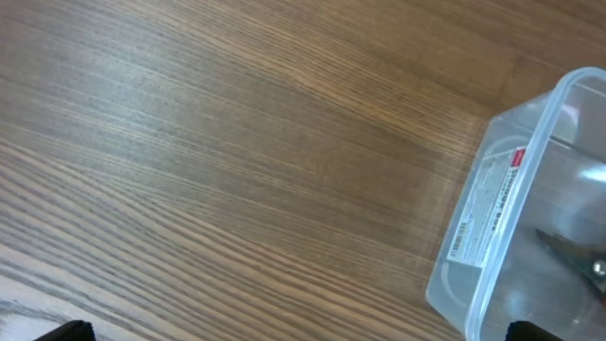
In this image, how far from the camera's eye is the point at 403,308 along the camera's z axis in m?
0.330

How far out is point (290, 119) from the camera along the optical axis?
33.0 centimetres

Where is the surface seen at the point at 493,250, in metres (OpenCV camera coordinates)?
(0.105, 0.044, 0.233)

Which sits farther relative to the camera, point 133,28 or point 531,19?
point 531,19

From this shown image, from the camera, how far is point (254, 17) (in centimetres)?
33.2

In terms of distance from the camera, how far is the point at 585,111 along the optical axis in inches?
13.63

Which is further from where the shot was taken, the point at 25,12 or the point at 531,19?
the point at 531,19

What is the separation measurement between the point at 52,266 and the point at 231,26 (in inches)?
8.73

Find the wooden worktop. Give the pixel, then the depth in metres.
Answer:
[145, 150], 0.318 metres

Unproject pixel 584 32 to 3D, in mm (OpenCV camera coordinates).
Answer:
(233, -115, 357)

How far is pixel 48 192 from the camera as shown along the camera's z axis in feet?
1.018

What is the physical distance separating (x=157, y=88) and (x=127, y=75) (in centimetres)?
2.4

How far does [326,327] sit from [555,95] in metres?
0.221

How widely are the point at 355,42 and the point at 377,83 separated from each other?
0.036m

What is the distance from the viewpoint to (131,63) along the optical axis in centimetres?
32.1

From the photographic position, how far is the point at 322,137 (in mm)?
331

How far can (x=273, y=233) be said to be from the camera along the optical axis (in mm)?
324

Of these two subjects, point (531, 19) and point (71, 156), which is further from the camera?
point (531, 19)
